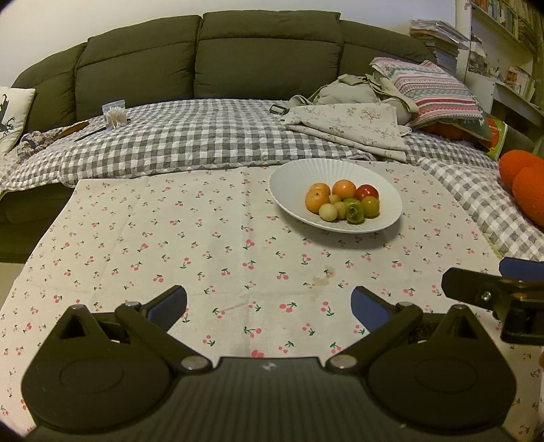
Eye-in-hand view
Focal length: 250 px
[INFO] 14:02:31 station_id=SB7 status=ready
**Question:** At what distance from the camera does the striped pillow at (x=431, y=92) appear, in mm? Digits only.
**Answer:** 582

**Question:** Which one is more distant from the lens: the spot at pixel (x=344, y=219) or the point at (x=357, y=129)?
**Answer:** point at (x=357, y=129)

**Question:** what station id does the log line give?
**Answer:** SB7

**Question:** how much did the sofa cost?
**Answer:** can't tell from a photo

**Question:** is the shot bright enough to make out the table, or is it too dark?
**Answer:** bright enough

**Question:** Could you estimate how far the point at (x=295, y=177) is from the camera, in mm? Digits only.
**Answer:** 435

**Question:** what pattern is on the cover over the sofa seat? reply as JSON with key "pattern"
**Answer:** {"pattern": "checked"}

